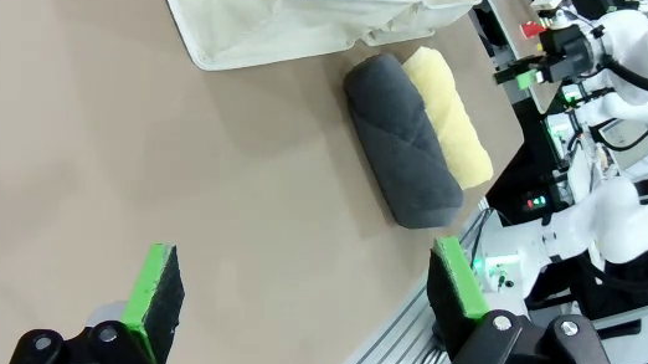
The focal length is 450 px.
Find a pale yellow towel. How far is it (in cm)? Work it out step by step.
Location: (430, 73)
Edges: (418, 50), (478, 184)
Apparent size = √((478 - 418)² + (184 - 50)²) = 147 px
True size ≈ 21.9 cm
Distance from the camera = focal length × true size / apparent size = 450 × 21.9 / 147 = 67.0 cm
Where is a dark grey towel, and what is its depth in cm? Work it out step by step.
Location: (425, 198)
Edges: (364, 60), (437, 227)
Apparent size = √((437 - 364)² + (227 - 60)²) = 182 px
True size ≈ 21.5 cm
Distance from the camera = focal length × true size / apparent size = 450 × 21.5 / 182 = 53.2 cm
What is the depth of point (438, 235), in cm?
62.5
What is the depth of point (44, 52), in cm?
31.9
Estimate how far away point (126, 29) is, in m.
0.383
